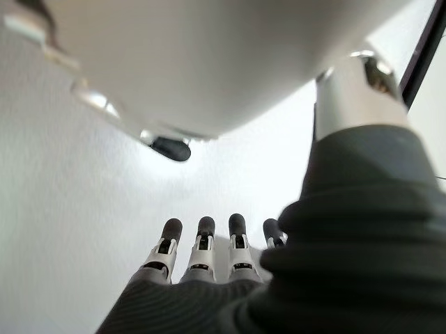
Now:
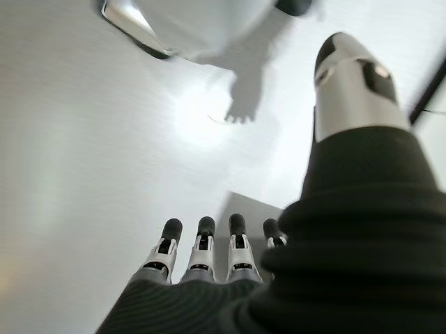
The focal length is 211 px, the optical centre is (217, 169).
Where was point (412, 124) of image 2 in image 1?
hidden
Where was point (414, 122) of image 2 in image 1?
hidden
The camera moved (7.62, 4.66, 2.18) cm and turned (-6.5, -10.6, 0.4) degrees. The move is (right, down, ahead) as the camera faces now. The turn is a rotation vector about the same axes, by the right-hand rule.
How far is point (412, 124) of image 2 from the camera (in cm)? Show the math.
Same point in image 1: hidden, so can't triangulate
Estimated depth ~ 49.4 cm
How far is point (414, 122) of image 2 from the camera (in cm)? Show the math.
Same point in image 1: hidden, so can't triangulate
Estimated depth ~ 49.2 cm
